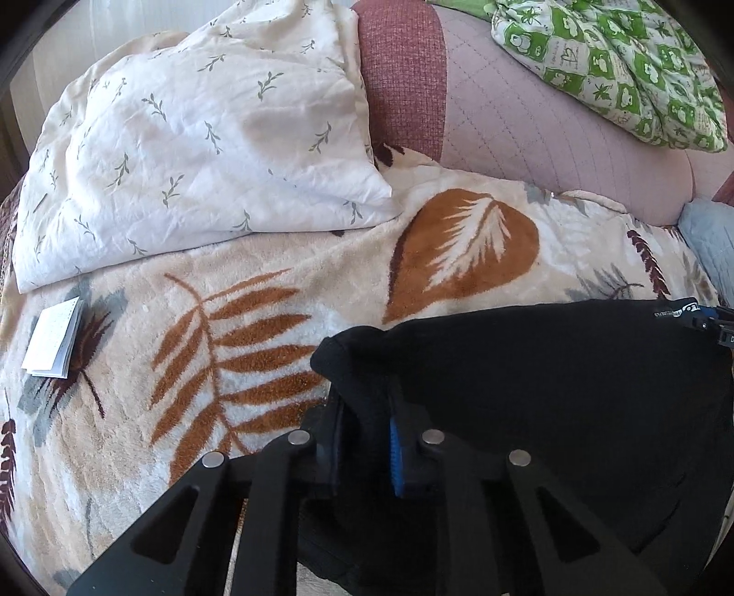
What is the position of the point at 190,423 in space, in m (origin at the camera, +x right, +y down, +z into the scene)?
(-0.086, 0.057, 0.111)

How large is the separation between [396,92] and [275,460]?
0.291 m

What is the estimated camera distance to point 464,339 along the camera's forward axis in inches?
5.39

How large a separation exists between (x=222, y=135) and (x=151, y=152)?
0.170ft

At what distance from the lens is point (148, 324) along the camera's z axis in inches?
5.26

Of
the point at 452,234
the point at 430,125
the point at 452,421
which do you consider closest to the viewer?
the point at 452,421

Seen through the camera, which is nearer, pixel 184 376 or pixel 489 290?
pixel 184 376

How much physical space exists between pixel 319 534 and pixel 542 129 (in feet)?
1.267

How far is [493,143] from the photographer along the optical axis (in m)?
0.240

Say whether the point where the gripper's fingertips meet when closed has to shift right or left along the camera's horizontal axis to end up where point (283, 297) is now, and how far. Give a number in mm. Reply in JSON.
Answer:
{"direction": "left", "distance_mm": 45}

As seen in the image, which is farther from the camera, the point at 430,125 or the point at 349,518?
the point at 430,125

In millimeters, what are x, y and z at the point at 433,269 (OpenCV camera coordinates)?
(43, -25, 175)

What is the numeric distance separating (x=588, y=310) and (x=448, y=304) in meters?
0.109

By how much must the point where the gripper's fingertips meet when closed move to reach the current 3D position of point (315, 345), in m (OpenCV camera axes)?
(-0.025, -0.016, 0.011)

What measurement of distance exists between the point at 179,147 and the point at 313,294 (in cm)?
13.0

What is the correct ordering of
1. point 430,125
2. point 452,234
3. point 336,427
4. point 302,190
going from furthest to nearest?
point 430,125
point 452,234
point 302,190
point 336,427

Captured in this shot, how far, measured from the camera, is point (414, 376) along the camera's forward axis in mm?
126

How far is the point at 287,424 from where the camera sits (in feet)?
0.386

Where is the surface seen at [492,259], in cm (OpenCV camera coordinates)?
(9.1, -3.5, 18.6)

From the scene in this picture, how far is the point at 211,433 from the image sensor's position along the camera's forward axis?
110 millimetres

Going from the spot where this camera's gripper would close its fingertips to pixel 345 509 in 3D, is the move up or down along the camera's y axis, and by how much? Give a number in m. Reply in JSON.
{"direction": "down", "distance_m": 0.047}

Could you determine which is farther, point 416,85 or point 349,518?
point 416,85

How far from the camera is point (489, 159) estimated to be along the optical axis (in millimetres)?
255

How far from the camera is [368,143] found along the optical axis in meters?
0.202

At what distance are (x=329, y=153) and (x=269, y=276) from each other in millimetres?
91

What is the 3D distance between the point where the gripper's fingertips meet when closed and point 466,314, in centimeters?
6.4

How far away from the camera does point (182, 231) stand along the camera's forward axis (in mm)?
147
